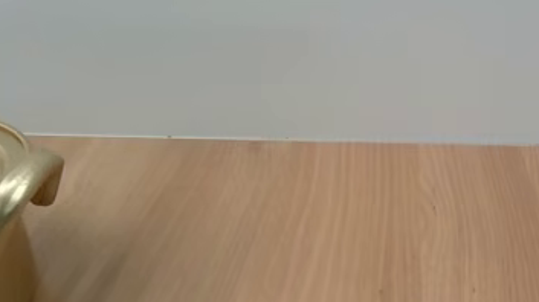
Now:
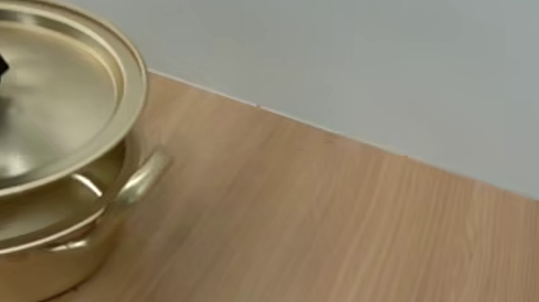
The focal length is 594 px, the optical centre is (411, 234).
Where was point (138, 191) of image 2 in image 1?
[13, 197]
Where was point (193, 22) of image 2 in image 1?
[74, 66]
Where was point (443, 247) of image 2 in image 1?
[401, 207]
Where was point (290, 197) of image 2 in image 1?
[221, 205]
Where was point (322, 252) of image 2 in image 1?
[268, 243]
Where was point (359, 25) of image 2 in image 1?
[244, 11]
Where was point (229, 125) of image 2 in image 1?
[141, 161]
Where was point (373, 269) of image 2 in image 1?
[328, 244]
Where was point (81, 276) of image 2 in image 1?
out of view
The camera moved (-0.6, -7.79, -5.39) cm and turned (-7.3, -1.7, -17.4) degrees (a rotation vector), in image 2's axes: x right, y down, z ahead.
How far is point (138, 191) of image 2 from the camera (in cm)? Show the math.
In image 1: (13, 197)
Lens distortion: small
Without the rotation = (13, 197) rotated by (7.3, 1.7, 17.4) degrees = (68, 6)
Shift in y = 6 − 191 = -185 px
Pixels from centre = 6 − 234 = -228 px
Depth = (focal length × move down − pixels from centre × move ahead) / shift = (594 × (-7.79) − (-228) × (-5.39)) / (-185) = (-4627.26 − 1228.92) / (-185) = -5856.18 / (-185) = 31.7 cm
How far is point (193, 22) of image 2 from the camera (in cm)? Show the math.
In image 1: (74, 66)
Lens distortion: small
Without the rotation = (74, 66) rotated by (7.3, 1.7, 17.4) degrees = (158, -111)
Shift in y = -111 − 22 = -133 px
Pixels from centre = -111 − 234 = -345 px
Depth = (focal length × move down − pixels from centre × move ahead) / shift = (594 × (-7.79) − (-345) × (-5.39)) / (-133) = (-4627.26 − 1859.55) / (-133) = -6486.81 / (-133) = 48.8 cm
